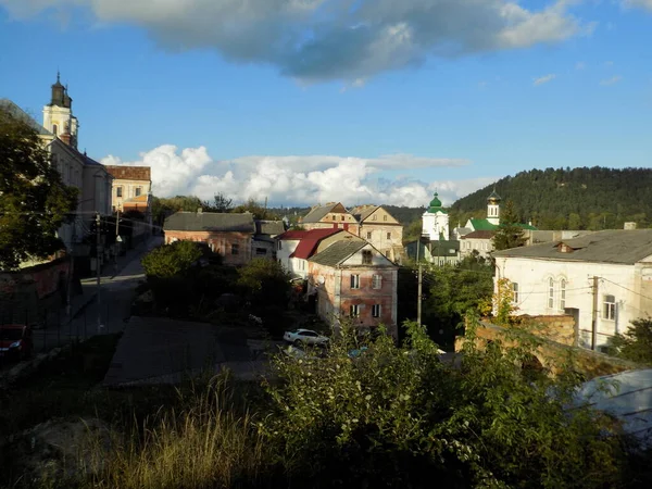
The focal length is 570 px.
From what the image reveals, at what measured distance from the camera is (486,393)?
5234 mm

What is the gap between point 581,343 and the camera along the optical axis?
80.4ft

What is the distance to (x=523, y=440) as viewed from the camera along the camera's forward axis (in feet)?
15.7

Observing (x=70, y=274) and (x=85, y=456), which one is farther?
(x=70, y=274)

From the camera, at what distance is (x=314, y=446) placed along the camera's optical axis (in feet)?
15.8

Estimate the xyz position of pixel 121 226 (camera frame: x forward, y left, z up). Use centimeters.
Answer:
(5859, 2101, 184)

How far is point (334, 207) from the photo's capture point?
7425 cm

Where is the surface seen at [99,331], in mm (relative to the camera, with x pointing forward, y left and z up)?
(24953, 9898, -3822)

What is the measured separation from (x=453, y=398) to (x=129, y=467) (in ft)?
9.51

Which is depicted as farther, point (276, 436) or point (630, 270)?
point (630, 270)

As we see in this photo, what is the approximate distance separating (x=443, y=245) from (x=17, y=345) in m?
66.8

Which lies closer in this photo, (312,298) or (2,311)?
(2,311)

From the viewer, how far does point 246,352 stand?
21.5 m

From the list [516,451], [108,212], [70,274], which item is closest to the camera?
[516,451]

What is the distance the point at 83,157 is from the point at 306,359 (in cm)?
5578

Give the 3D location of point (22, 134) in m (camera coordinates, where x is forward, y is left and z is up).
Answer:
(22.38, 11.90, 4.32)

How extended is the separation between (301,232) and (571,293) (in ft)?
92.4

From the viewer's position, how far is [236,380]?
34.3 feet

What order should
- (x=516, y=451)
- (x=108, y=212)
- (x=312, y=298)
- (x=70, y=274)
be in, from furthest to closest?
1. (x=108, y=212)
2. (x=312, y=298)
3. (x=70, y=274)
4. (x=516, y=451)

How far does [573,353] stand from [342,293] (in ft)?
88.3

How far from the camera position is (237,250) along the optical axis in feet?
177

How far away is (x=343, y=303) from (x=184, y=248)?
423 inches

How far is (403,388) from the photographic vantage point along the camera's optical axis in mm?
5047
